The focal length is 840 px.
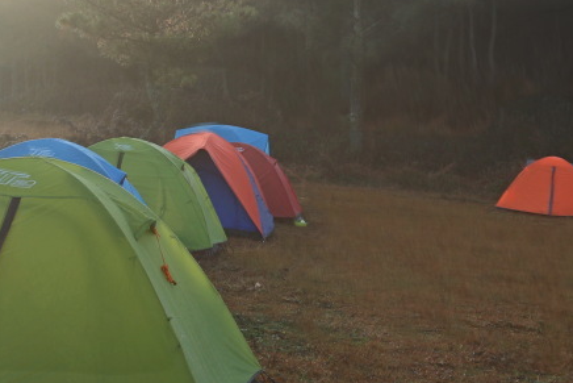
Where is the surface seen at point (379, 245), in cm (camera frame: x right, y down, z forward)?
(157, 89, 1438)

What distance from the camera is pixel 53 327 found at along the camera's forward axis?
19.5 feet

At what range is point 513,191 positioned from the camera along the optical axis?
20.1 meters

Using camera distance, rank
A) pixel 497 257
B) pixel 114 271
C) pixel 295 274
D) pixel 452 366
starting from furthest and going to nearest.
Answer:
pixel 497 257 → pixel 295 274 → pixel 452 366 → pixel 114 271

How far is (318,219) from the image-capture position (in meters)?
17.0

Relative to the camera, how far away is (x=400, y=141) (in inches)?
1106

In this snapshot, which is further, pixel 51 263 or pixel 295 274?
pixel 295 274

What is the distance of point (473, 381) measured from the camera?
25.0 ft

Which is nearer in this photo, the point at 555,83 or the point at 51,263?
the point at 51,263

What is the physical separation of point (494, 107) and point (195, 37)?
10.5m

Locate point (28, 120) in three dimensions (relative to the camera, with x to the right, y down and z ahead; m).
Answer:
(-10.78, -2.99, 34.82)

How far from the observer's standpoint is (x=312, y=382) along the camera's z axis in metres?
7.35

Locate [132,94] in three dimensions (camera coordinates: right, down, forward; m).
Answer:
(-6.40, -4.05, 34.45)

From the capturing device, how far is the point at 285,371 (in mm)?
7566

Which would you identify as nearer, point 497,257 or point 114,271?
point 114,271

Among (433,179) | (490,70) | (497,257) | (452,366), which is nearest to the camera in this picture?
(452,366)

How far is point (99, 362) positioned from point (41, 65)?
39919 mm

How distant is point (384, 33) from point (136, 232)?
73.9 feet

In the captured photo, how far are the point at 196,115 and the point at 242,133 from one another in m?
10.5

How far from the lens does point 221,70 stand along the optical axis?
33.7 metres

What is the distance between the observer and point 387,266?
41.5ft

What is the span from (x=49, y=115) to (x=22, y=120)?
109 inches

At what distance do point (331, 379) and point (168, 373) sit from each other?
2.06m
